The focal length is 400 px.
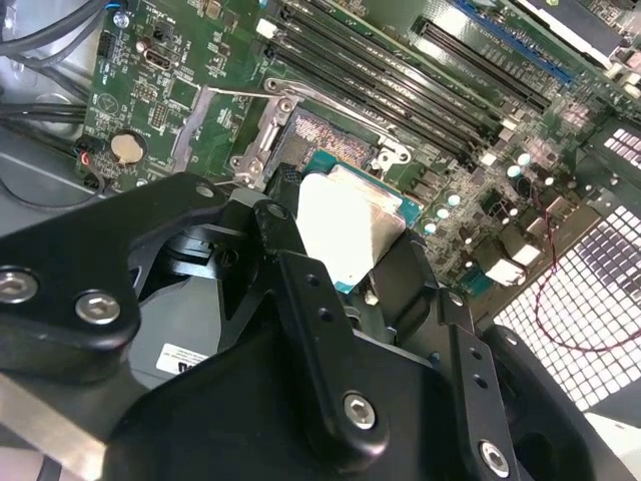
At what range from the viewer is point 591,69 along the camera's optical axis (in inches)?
6.38

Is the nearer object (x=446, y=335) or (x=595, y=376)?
(x=446, y=335)

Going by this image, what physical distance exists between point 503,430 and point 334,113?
0.20m

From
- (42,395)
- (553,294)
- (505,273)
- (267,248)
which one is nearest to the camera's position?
(42,395)

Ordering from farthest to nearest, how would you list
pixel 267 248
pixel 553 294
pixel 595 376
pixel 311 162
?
1. pixel 553 294
2. pixel 595 376
3. pixel 311 162
4. pixel 267 248

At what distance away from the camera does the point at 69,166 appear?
0.28m

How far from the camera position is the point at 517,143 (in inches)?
9.91

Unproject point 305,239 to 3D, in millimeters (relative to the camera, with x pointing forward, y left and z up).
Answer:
(148, 5, 0)

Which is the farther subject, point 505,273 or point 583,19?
point 505,273

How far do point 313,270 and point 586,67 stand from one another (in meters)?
0.15

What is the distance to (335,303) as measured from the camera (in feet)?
0.27

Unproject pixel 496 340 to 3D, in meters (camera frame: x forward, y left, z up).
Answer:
(0.109, -0.049, -0.028)

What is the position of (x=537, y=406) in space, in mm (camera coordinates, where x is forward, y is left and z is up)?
(94, -53, -40)

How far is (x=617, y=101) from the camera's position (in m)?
0.19

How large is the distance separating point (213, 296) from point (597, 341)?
224 mm

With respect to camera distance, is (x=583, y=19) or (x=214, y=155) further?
(x=214, y=155)

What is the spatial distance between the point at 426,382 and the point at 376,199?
0.07 m

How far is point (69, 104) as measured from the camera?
0.26 m

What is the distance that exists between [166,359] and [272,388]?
0.16 meters

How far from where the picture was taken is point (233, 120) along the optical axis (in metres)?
0.25

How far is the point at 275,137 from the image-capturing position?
0.818 ft

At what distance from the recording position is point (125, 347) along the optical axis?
61 mm

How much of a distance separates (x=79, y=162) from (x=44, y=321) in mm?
253
